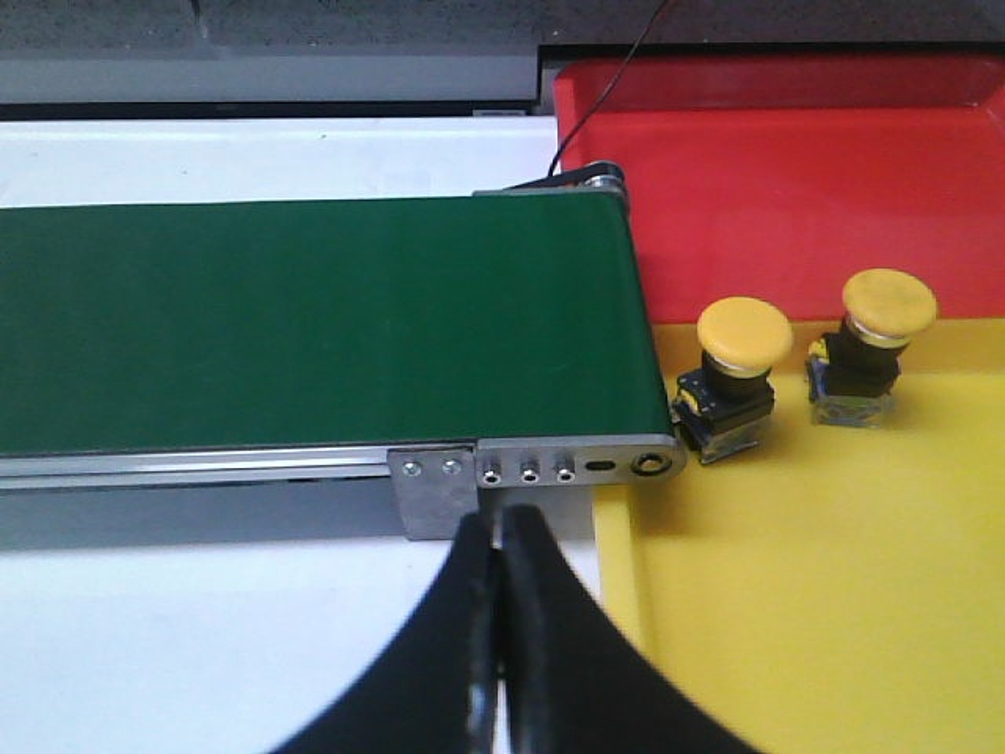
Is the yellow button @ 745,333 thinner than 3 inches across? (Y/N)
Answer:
Y.
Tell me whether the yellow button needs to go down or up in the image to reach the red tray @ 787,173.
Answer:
up
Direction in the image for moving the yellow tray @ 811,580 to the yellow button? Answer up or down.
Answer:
up
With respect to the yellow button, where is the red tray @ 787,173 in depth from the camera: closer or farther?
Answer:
farther
